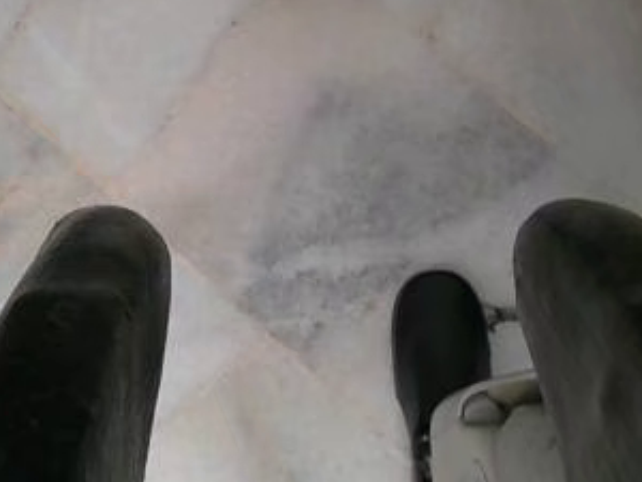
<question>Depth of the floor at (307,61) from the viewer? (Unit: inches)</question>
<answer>26in</answer>
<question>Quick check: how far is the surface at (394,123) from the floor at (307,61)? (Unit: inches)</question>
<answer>3in</answer>
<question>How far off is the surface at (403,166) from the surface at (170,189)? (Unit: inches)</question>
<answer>7in</answer>
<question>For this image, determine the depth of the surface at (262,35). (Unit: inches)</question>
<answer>26in</answer>
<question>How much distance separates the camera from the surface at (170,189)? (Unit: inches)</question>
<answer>26in</answer>
